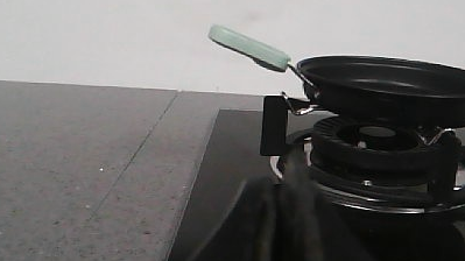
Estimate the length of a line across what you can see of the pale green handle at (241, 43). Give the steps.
Actual span ~ 6.6 cm
Edge pixels: (210, 28), (289, 67)
Span in the image = sqrt((289 - 210)**2 + (67 - 28)**2) = 88 px
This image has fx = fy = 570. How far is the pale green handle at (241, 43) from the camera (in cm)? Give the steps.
Depth = focal length * actual span / span in the image = 570 * 6.6 / 88 = 42.8 cm
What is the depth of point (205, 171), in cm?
46.9
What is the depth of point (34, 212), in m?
0.387
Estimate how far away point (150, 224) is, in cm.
37.9
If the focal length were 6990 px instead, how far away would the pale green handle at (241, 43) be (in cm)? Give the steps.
Depth = focal length * actual span / span in the image = 6990 * 6.6 / 88 = 524.2 cm
